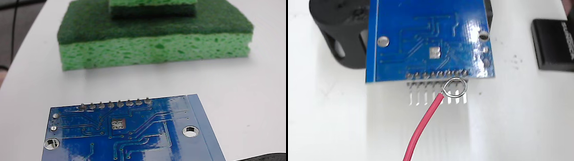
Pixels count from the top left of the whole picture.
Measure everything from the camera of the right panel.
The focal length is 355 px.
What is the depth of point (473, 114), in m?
0.30
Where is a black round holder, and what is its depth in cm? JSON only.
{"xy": [341, 31], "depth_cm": 26.3}
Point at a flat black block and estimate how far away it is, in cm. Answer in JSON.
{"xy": [553, 44], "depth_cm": 31.0}
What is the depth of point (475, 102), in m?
0.31
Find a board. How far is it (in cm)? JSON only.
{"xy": [425, 36], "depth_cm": 24.2}
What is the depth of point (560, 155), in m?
0.29
